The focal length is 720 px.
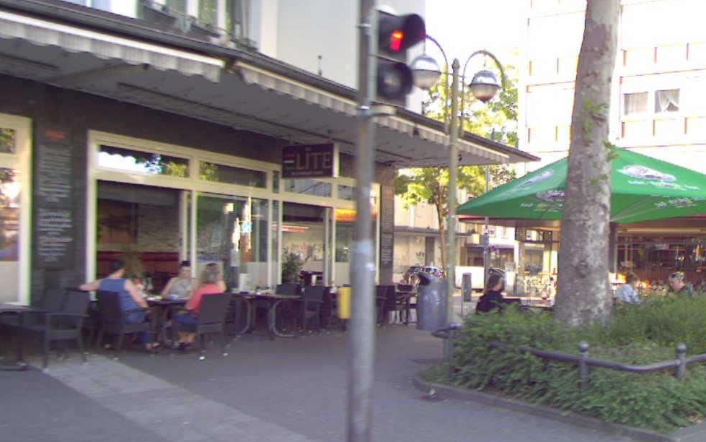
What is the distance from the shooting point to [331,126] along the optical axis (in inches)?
522

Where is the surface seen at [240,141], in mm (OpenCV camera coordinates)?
(-1954, -1331, 13238)

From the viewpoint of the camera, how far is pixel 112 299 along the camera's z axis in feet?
31.6

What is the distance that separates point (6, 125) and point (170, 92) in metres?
2.10

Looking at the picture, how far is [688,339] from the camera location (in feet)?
23.3

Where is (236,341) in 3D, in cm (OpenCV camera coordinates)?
(-180, 182, 1151)

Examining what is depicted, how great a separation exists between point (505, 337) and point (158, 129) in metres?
6.81

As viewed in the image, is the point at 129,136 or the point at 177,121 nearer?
the point at 129,136

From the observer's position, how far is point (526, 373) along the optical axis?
6778mm

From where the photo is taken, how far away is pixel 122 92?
1090 cm

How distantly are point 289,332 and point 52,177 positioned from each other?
4668mm

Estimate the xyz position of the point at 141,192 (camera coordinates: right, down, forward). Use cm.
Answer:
(-326, -41, 1185)

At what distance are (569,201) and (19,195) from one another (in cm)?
695

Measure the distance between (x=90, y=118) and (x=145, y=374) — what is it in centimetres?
397

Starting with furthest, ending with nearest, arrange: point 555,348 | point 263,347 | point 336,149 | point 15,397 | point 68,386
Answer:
1. point 336,149
2. point 263,347
3. point 68,386
4. point 15,397
5. point 555,348

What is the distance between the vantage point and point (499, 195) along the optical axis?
35.0 ft

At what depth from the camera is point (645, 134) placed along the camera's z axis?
2748 centimetres

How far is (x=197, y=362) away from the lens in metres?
9.45

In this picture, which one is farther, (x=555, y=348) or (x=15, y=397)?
(x=15, y=397)

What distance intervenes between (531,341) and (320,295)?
6.54 meters

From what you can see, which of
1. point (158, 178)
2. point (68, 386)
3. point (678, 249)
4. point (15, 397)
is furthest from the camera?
point (678, 249)

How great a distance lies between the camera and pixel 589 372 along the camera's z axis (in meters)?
6.26

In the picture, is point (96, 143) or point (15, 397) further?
point (96, 143)
